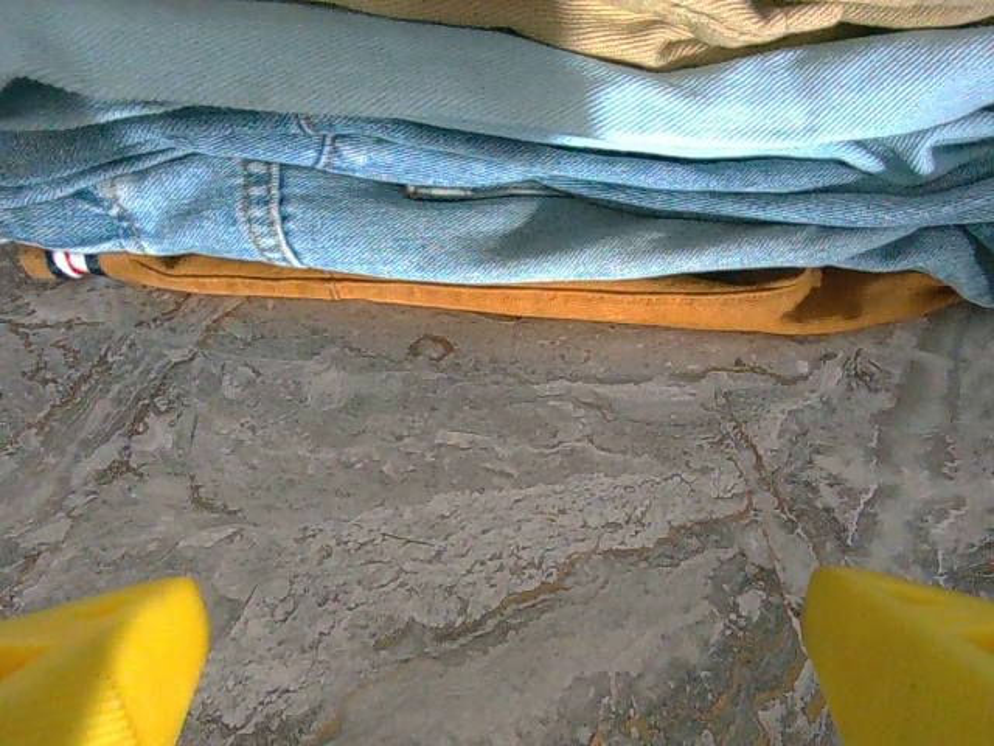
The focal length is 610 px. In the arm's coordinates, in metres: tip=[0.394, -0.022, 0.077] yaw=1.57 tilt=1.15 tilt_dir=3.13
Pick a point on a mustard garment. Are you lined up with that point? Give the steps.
Mustard garment: at (623, 294)
Going straight down, the gripper lands at: (501, 696)
Offset right in the image: about 0.041 m
Offset up in the image: about 0.113 m
Image right, in the arm's axes = (cos(yaw), sin(yaw)) = (cos(1.57), sin(1.57)) = (0.001, 1.000)
Image up, in the arm's axes = (-sin(yaw), cos(yaw)) = (-1.000, 0.001)
Move = offset right * image right + offset up * image up = 0.041 * (0.001, 1.000) + 0.113 * (-1.000, 0.001) = (-0.113, 0.041) m
New position = tip + move = (0.394, -0.022) + (-0.113, 0.041) = (0.281, 0.019) m
Distance to move = sqrt((-0.113)^2 + 0.041^2) = 0.120 m
Lined up (within 0.02 m)? 0.120 >= 0.02, so no
